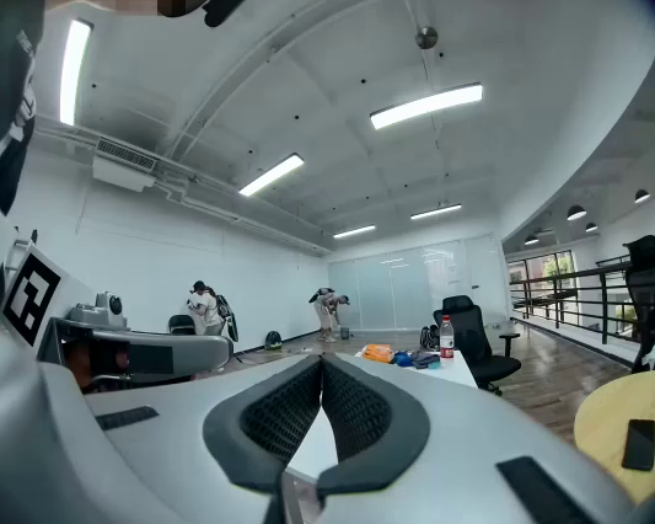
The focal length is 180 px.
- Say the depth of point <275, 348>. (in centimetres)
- 400.5 cm
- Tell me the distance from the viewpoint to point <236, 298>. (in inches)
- 146.5 in
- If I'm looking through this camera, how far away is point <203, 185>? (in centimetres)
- 285.5 cm
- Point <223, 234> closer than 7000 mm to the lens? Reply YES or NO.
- YES
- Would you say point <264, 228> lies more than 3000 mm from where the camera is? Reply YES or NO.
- YES
